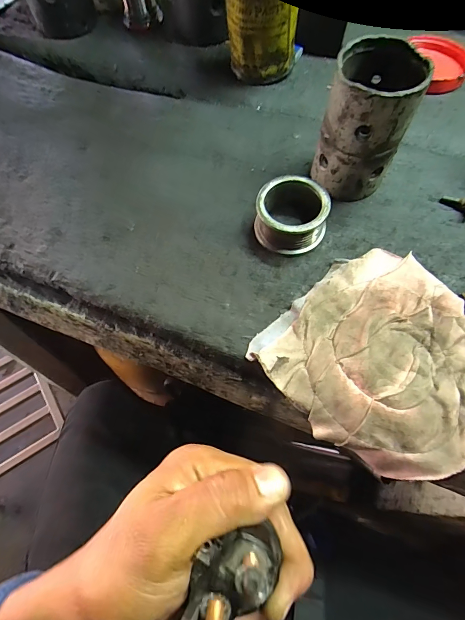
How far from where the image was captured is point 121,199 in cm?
35.0

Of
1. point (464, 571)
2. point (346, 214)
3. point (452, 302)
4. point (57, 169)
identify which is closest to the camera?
point (452, 302)

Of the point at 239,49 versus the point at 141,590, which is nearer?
the point at 141,590

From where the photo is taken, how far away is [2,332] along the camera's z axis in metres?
0.589

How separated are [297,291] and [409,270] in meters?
0.096

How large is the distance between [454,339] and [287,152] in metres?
0.240

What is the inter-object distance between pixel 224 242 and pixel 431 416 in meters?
0.212

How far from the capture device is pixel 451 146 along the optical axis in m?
0.365

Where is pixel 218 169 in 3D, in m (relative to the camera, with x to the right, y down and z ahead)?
(-0.015, -0.146, 0.362)

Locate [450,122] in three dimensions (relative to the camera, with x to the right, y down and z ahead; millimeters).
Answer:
(236, -202, 378)

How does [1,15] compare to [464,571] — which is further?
[1,15]

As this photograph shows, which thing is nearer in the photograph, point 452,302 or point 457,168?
point 452,302

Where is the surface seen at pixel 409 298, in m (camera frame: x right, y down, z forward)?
(0.141, -0.009, 0.280)

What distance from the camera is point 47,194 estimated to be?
35.7 centimetres

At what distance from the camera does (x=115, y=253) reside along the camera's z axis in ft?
1.044

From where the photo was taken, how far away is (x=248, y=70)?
40.0cm

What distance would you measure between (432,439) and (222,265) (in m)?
0.204

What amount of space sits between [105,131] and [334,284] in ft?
1.010

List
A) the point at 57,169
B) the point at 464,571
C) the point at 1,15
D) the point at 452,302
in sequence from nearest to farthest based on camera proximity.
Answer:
the point at 452,302, the point at 57,169, the point at 464,571, the point at 1,15

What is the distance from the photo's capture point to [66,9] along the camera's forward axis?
17.20 inches

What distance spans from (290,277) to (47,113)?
35.3 centimetres

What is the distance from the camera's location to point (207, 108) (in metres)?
0.403

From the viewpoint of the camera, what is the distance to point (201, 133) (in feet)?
1.256
